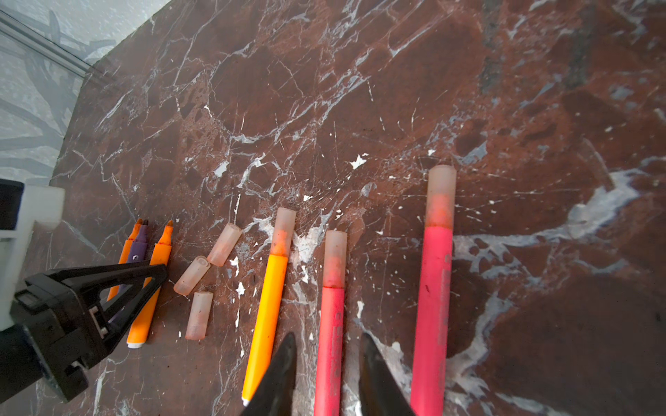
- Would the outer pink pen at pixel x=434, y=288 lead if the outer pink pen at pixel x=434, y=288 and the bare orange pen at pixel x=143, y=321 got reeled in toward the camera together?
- Yes
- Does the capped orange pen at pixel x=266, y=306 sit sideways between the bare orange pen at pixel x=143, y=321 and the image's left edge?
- No
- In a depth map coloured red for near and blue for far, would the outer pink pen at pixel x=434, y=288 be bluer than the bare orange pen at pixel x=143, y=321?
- No
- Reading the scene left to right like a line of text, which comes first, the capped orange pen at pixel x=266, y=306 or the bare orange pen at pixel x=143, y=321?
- The bare orange pen
